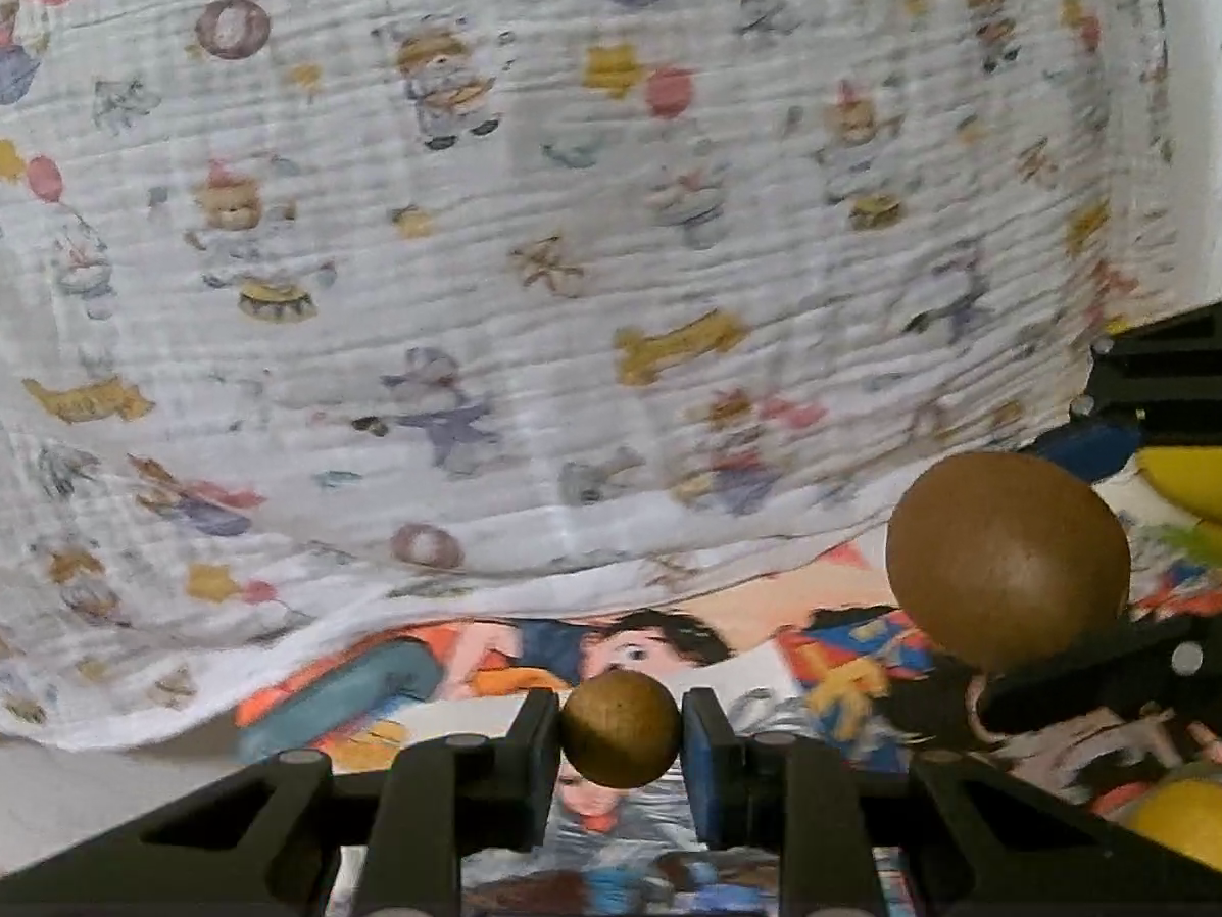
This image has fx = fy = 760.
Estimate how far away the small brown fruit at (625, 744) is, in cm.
16.1
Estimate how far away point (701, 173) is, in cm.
34.5
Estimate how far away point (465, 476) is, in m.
0.389
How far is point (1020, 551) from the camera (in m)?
0.146
